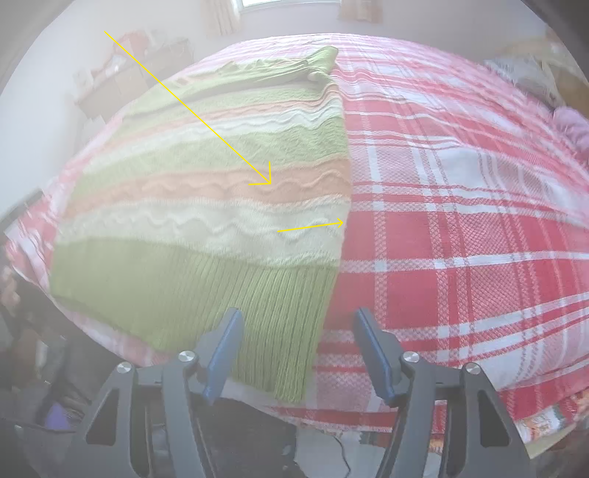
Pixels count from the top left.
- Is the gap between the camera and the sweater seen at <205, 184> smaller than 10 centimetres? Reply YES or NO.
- NO
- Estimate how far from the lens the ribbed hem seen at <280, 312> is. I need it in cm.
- 10.6 centimetres
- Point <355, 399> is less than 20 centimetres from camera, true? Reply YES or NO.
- YES
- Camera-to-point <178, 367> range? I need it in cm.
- 6.3 centimetres
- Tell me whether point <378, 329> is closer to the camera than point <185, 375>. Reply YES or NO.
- NO
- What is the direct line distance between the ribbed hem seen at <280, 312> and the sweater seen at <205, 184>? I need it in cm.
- 10.6 centimetres
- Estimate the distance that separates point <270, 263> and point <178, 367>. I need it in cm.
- 7.1 centimetres
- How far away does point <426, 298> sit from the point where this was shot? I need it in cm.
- 10.2 centimetres
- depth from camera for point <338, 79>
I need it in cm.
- 24.2 centimetres
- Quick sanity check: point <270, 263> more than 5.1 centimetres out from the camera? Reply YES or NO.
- YES
